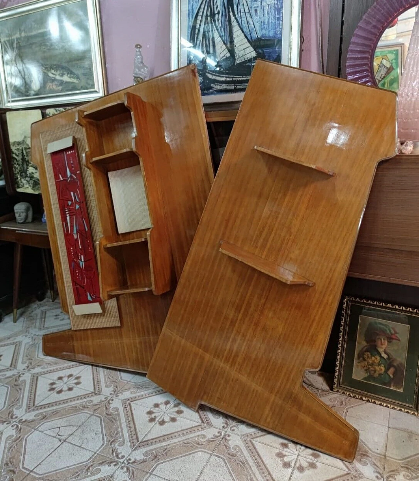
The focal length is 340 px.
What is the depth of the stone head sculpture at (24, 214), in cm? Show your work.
Opposite edges: (23, 201), (23, 223)
Actual size ≈ 14.7 cm
Size in the image = 223 - 201 = 22 px
Distance = focal length * actual size / size in the image = 340 * 14.7 / 22 = 227.2 cm
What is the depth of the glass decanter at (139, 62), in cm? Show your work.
Opposite edges: (139, 43), (139, 83)
Actual size ≈ 20.9 cm
Size in the image = 83 - 43 = 40 px
Distance = focal length * actual size / size in the image = 340 * 20.9 / 40 = 177.6 cm
